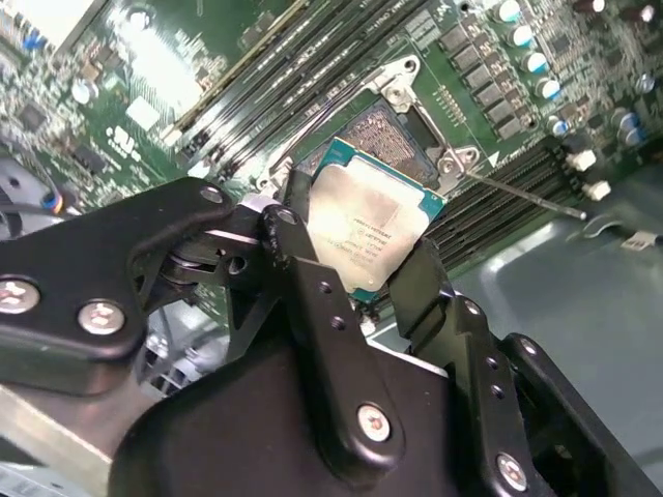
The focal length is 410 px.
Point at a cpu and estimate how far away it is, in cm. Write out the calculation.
Position in the image: (365, 220)
Edge pixels: (310, 194), (409, 252)
Size in pixels = √((409 − 310)² + (252 − 194)²) = 115 px
True size ≈ 4.2 cm
Depth = focal length × true size ÷ size in pixels = 410 × 4.2 ÷ 115 = 15.0 cm
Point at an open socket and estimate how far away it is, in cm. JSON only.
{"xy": [394, 128], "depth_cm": 20.5}
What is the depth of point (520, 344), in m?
0.111
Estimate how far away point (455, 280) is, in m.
0.256
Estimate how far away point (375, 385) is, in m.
0.068
